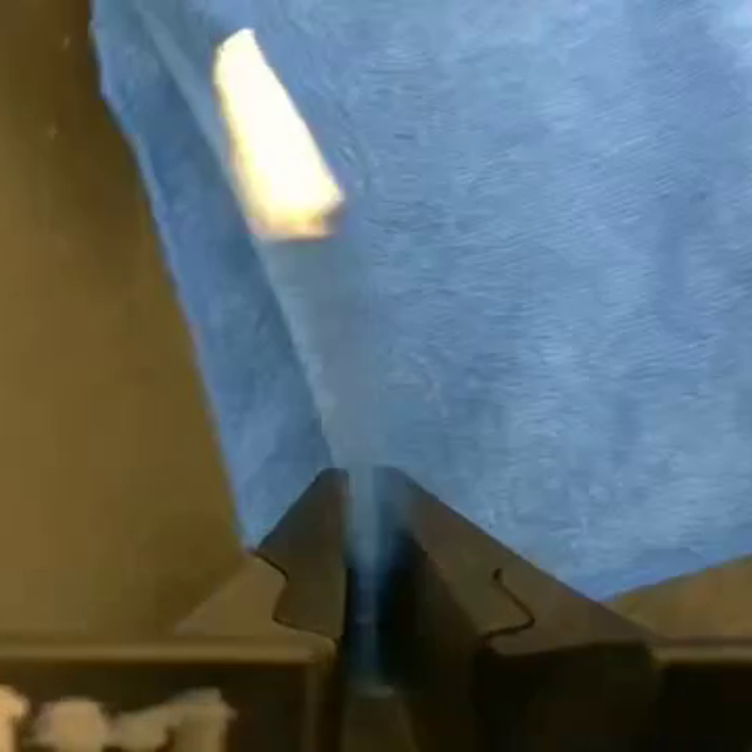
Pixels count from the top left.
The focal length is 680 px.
Input: I need the actual distance from the blue towel at (606, 324) to the small white sewn-in tag at (291, 195), not the on-screen one.
a) 1.4 inches
b) 2.7 inches
Output: b)
Input: Does the small white sewn-in tag measure wider than 1.4 inches across?
a) No
b) Yes
Output: a)
